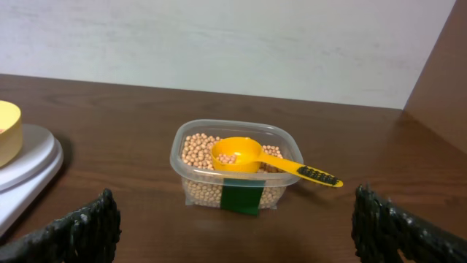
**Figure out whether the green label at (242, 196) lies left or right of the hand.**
right

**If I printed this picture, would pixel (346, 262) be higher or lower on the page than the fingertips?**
lower

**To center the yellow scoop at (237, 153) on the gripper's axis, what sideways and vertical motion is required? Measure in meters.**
right 0.007 m, down 0.093 m

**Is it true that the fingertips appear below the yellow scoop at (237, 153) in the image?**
yes

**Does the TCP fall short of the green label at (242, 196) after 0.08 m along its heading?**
yes

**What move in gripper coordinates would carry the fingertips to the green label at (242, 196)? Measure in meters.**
right 0.012 m, down 0.115 m, forward 0.148 m

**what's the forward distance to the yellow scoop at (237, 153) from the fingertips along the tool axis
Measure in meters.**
0.212 m

